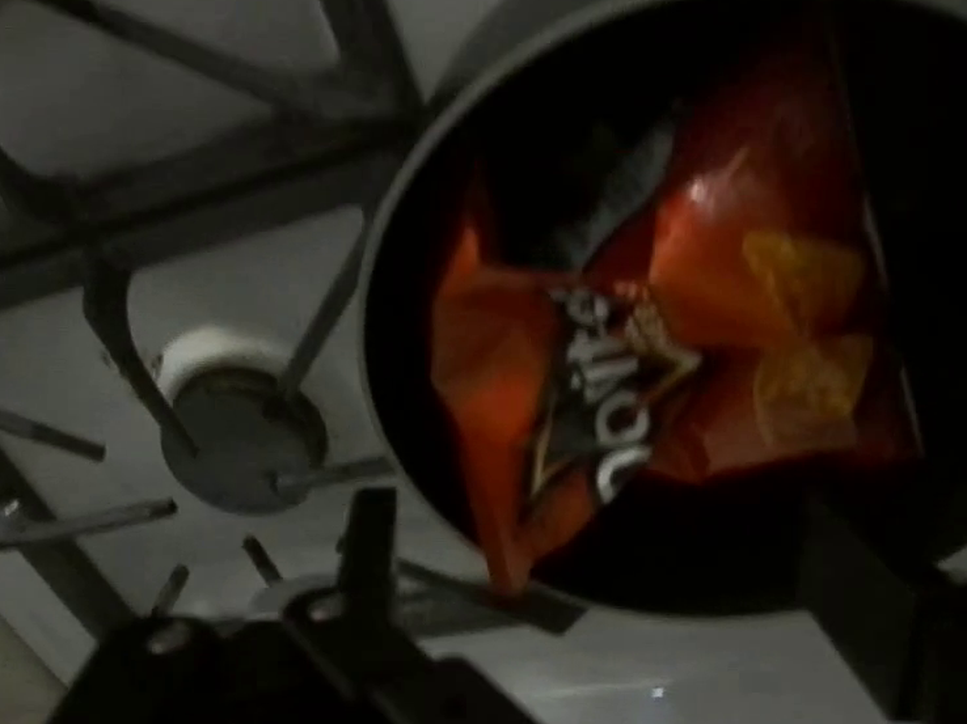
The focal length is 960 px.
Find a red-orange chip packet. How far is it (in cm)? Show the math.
Location: (689, 365)
Opposite edges: (434, 384), (867, 236)
Span in pixels = √((867 - 434)² + (384 - 236)²) = 458 px
Physical span ≈ 11.2 cm
Depth = focal length × physical span / span in pixels = 960 × 11.2 / 458 = 23.5 cm
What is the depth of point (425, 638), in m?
0.456
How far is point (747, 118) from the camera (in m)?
0.220
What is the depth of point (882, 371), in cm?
25.4
